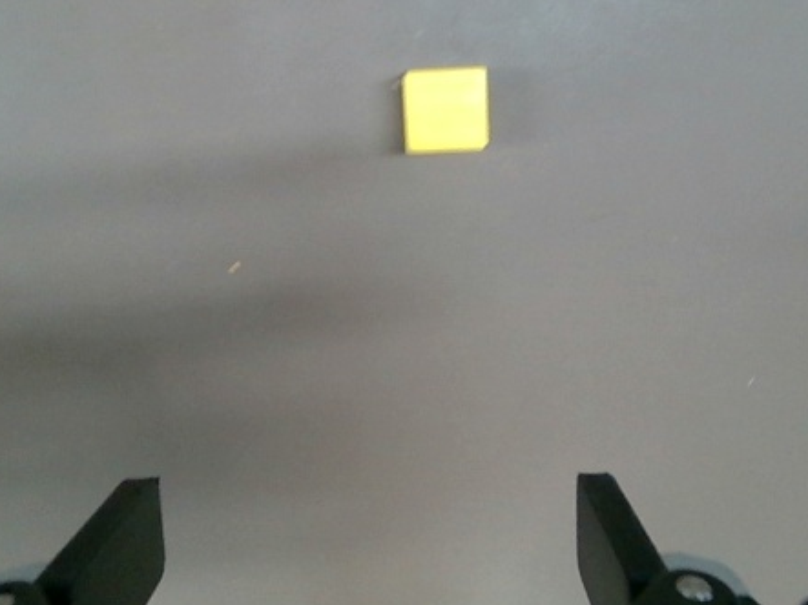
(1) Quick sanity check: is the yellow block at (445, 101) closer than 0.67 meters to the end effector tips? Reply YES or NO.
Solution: YES.
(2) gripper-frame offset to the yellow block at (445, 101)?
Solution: Right: 0.032 meters, up: 0.109 meters, forward: 0.291 meters.
